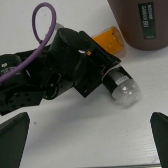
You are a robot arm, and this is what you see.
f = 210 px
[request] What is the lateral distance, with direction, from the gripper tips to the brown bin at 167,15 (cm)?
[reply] 15.4 centimetres to the right
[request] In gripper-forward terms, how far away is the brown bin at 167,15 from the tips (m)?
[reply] 0.285 metres
